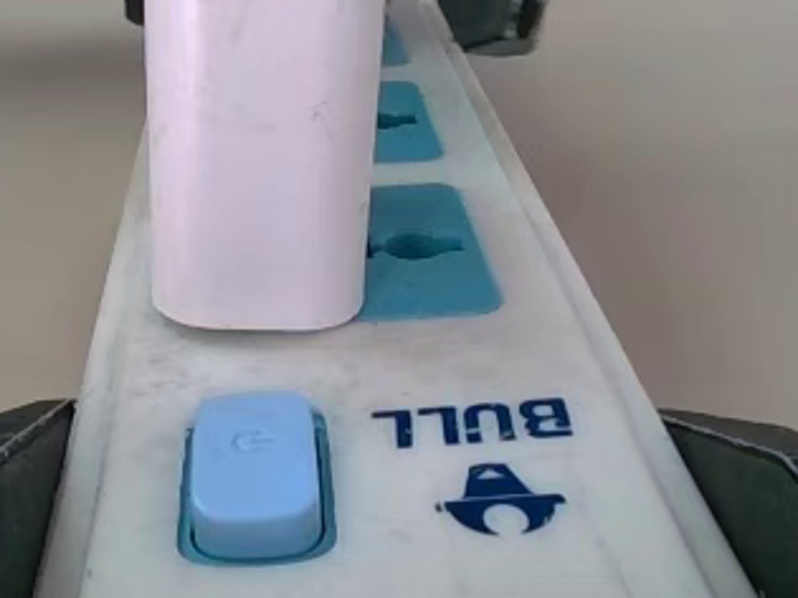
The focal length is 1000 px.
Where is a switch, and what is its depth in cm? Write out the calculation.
Position in the image: (254, 490)
Opposite edges: (188, 476), (320, 476)
Span in pixels = 320 − 188 = 132 px
True span ≈ 1.1 cm
Distance = focal length × true span / span in pixels = 1000 × 1.1 / 132 = 8.3 cm
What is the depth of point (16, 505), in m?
0.08
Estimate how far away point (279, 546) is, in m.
0.08
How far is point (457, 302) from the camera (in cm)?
10.7
